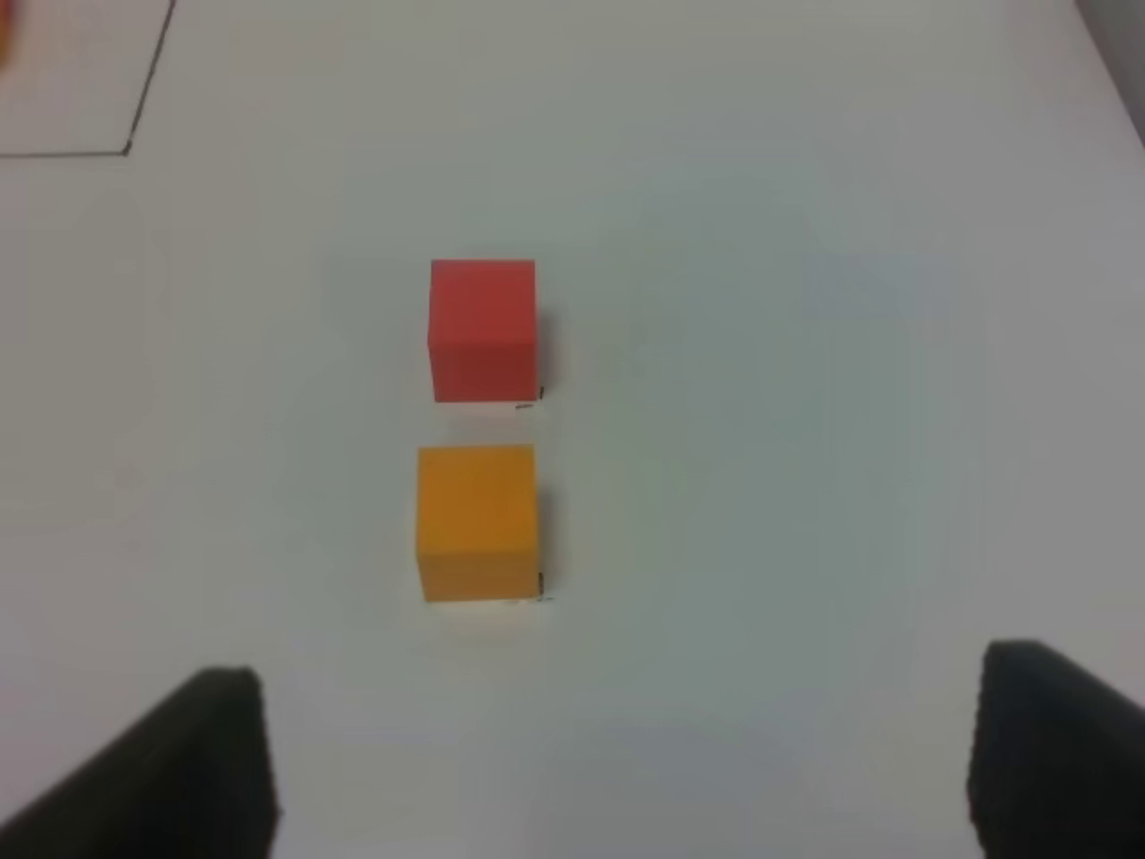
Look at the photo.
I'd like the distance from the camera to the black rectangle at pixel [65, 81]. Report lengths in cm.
54 cm from the camera.
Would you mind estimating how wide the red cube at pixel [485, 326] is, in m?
0.04 m wide.
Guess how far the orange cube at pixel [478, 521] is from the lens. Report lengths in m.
Roughly 0.36 m.
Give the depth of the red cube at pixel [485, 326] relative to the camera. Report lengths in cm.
Its depth is about 41 cm.
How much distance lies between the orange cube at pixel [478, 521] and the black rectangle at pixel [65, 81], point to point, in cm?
approx 35 cm
